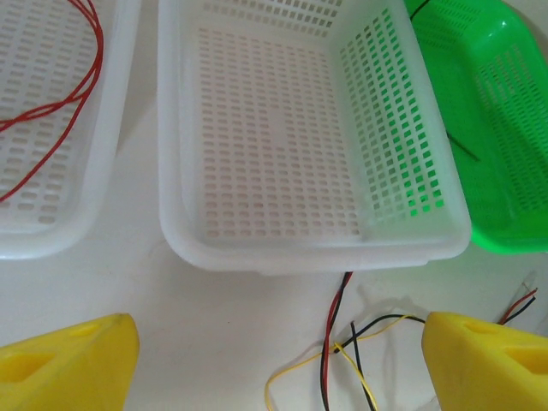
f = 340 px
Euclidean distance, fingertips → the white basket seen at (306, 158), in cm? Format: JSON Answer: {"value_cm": 30}
